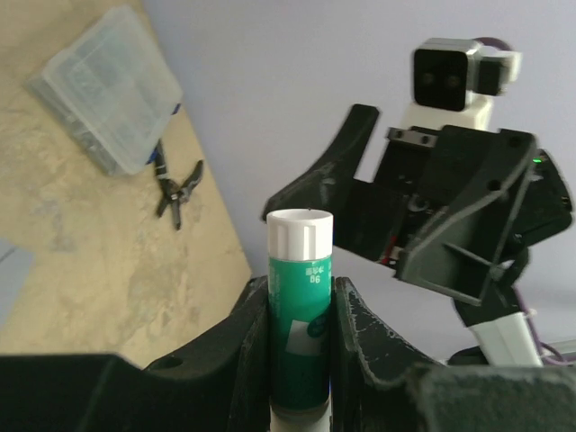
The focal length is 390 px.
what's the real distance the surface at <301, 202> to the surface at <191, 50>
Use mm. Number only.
562
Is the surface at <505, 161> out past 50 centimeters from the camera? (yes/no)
no
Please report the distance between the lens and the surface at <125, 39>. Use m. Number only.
0.515
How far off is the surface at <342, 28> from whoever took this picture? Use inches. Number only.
24.7
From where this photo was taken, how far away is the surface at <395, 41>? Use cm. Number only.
61.5
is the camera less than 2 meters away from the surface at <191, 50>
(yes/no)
yes
